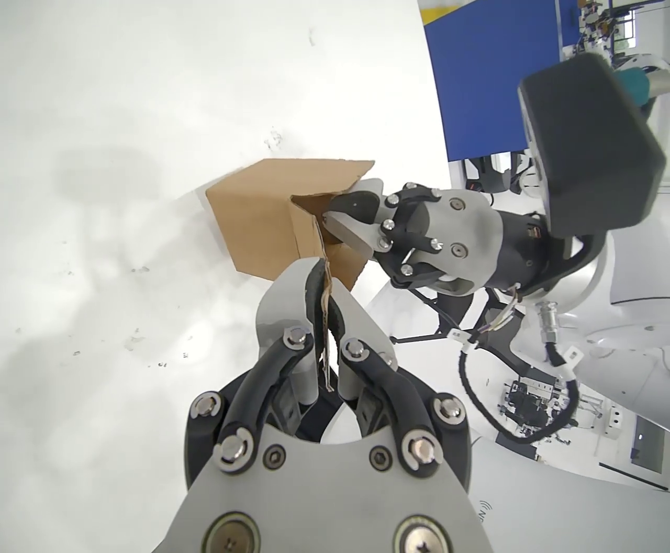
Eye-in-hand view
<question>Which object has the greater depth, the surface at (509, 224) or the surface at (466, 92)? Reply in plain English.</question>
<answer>The surface at (466, 92), by depth.</answer>
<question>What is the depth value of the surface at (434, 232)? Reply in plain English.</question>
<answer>Its depth is about 16.6 centimeters.</answer>
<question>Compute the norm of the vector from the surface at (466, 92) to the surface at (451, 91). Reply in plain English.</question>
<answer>It's about 6.8 centimeters.</answer>
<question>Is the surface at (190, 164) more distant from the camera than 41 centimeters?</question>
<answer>nope</answer>
